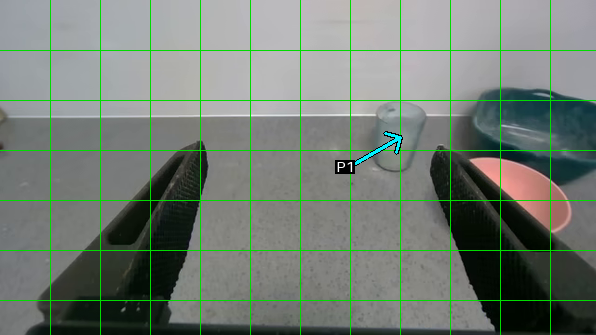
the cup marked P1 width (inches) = 2.9
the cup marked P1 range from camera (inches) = 20.2
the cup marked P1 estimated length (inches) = 5.2
